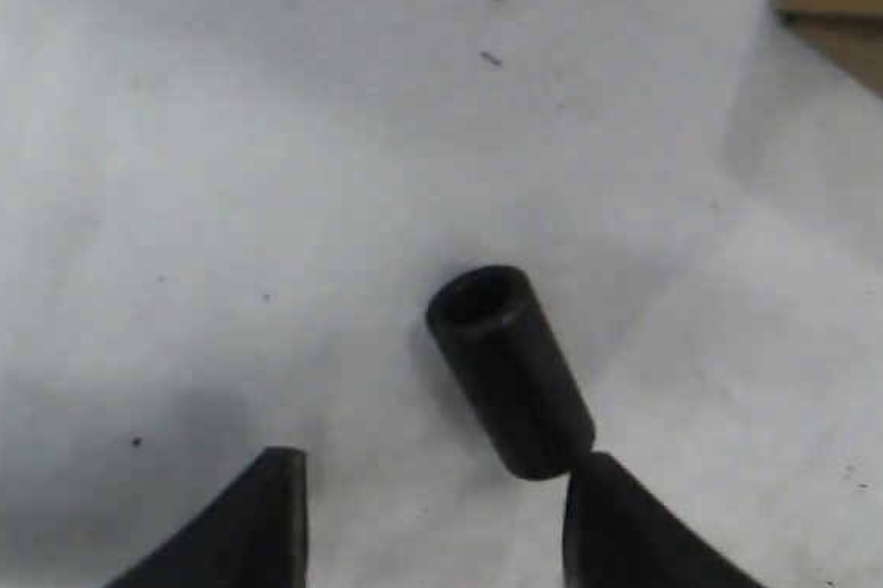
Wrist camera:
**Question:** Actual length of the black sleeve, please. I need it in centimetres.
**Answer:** 3.8 cm.

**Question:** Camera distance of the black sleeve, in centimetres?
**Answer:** Depth: 11.8 cm.

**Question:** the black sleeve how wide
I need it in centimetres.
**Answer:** 1.8 cm wide.

